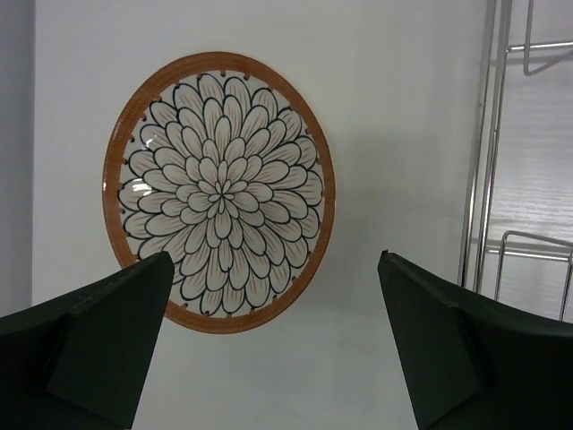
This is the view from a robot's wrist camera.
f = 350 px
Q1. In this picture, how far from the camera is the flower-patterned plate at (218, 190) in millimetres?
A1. 284

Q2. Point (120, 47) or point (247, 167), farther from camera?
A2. point (120, 47)

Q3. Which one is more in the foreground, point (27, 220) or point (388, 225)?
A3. point (388, 225)

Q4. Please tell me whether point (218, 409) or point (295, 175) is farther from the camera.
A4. point (218, 409)

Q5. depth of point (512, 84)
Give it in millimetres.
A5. 205

